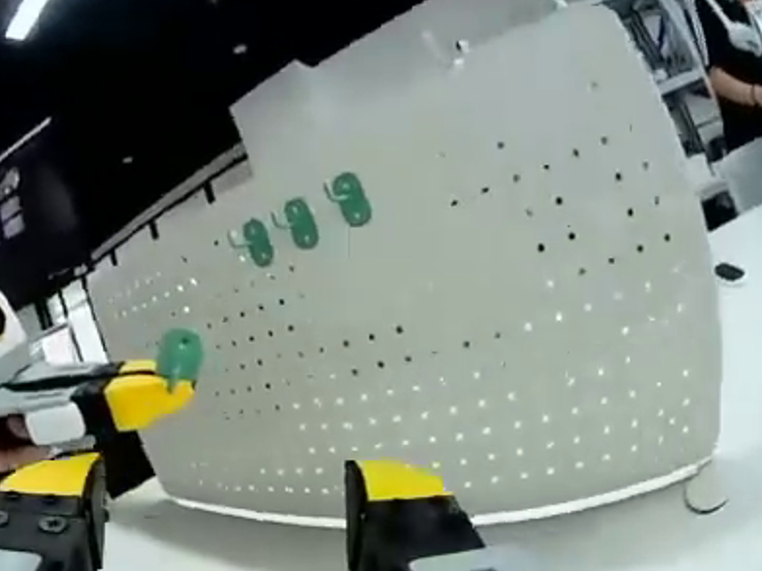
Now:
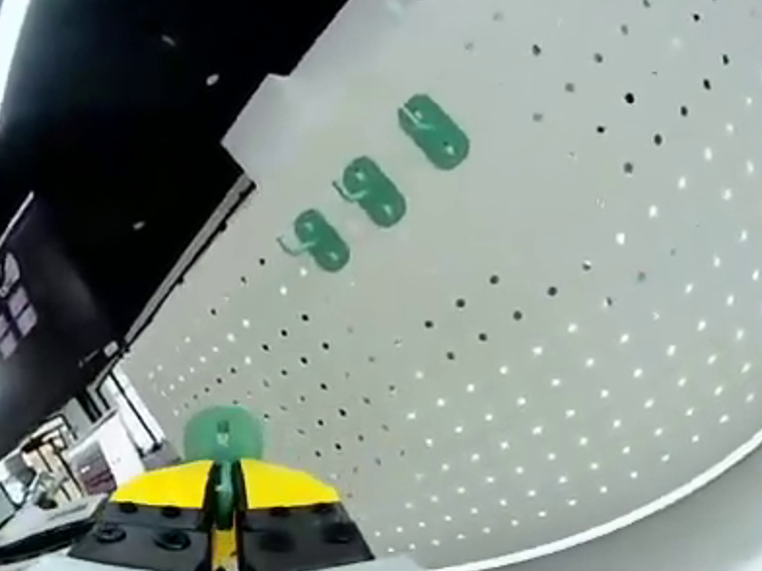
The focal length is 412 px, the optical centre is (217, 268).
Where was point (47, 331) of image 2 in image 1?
[28, 240]
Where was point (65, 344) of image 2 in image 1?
[39, 255]
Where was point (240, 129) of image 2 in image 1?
[249, 102]
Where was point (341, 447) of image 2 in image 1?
[232, 391]
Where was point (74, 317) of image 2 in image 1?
[55, 234]
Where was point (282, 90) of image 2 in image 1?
[302, 78]
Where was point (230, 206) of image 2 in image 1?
[220, 168]
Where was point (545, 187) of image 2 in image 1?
[411, 261]
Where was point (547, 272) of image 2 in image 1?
[395, 316]
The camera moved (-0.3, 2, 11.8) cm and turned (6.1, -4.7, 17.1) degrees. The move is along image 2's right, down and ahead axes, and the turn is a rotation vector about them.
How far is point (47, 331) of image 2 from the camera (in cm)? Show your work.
In image 1: (28, 240)
Lens distortion: too large to triangulate
Depth ~ 71.9 cm
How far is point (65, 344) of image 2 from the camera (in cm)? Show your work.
In image 1: (39, 255)
Lens distortion: too large to triangulate
Depth ~ 69.8 cm
